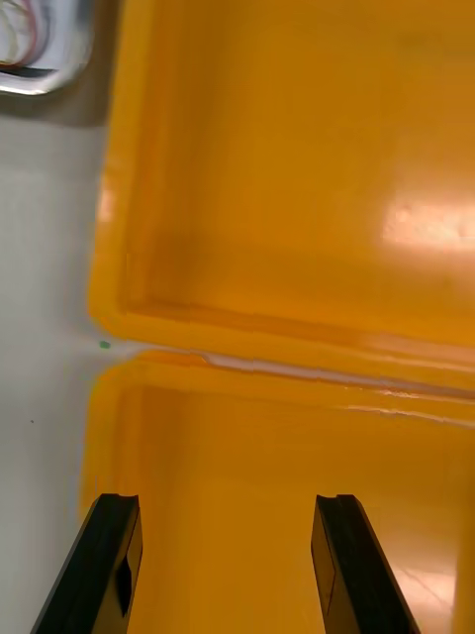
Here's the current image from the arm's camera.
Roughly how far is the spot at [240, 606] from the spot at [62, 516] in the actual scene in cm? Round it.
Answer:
Roughly 16 cm in a straight line.
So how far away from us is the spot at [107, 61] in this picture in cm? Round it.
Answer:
It's 27 cm away.
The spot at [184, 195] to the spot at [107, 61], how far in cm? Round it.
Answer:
It comes to 11 cm.
